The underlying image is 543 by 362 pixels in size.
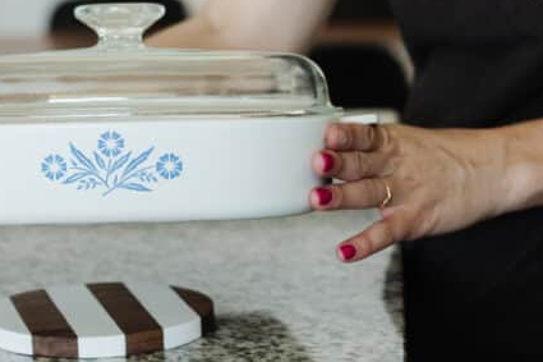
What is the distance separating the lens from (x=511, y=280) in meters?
1.09

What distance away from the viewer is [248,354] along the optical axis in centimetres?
85

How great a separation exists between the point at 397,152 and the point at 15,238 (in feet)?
1.28

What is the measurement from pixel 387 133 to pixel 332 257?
0.79 ft

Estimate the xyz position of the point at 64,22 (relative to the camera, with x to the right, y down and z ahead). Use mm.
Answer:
(-556, -426, 4141)

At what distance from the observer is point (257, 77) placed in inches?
32.0

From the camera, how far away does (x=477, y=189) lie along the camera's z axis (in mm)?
900

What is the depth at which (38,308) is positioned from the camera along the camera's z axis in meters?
0.90

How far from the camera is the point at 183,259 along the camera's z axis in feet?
3.54

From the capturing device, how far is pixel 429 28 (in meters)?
1.12

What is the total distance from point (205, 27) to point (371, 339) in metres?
0.43

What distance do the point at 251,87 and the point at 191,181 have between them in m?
0.07

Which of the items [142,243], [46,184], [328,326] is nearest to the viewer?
[46,184]

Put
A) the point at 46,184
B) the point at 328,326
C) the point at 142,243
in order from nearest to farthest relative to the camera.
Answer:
the point at 46,184 → the point at 328,326 → the point at 142,243

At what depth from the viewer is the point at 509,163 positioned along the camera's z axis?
0.91 m

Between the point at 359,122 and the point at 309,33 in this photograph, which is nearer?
the point at 359,122

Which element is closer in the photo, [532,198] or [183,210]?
[183,210]

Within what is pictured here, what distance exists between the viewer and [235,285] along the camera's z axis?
3.30 feet

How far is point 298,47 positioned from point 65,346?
1.60 ft

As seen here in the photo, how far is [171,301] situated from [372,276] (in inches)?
6.4

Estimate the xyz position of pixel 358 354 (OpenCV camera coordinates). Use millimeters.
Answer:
(47, 94, 851)

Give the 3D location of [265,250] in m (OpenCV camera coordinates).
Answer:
(0.00, 0.05, 1.10)
